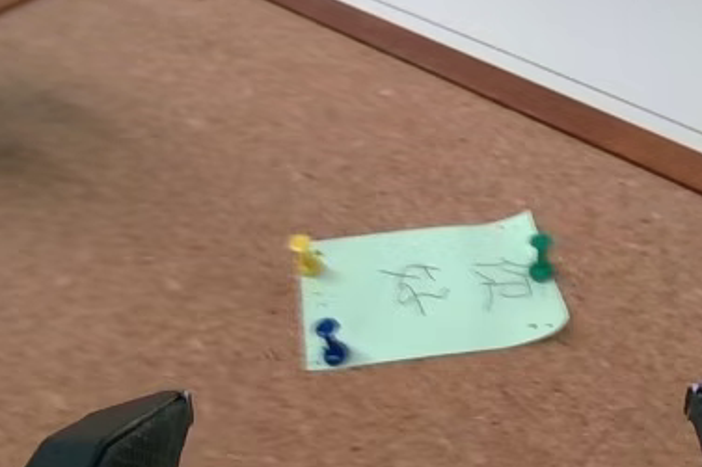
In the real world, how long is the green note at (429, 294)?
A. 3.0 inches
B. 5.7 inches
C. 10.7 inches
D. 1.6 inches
A.

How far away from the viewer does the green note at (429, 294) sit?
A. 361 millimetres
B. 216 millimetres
B.

